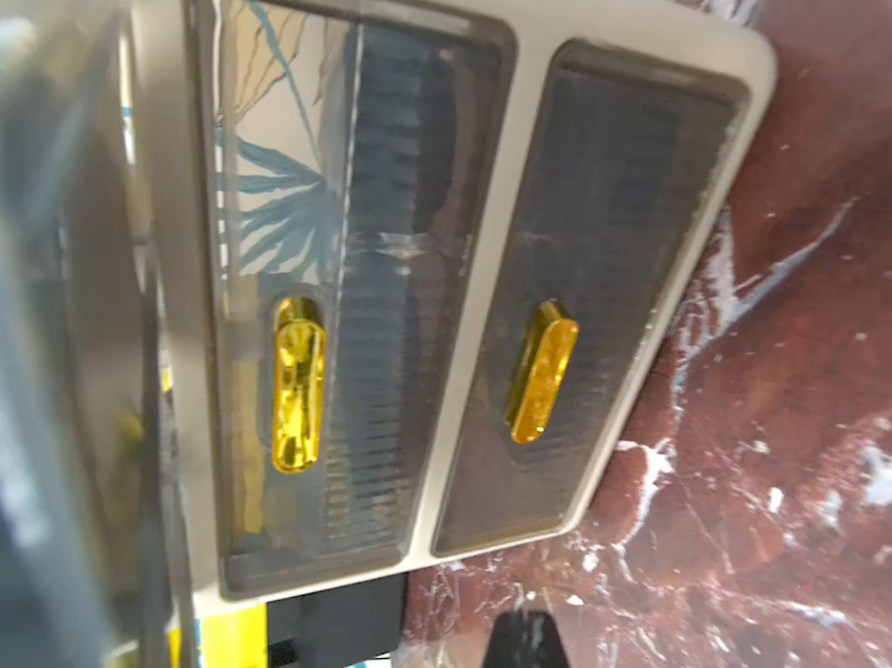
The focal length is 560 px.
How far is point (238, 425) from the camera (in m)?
0.156
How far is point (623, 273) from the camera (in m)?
0.184
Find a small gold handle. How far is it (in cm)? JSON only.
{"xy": [552, 328], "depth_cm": 17.5}
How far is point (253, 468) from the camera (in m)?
0.166
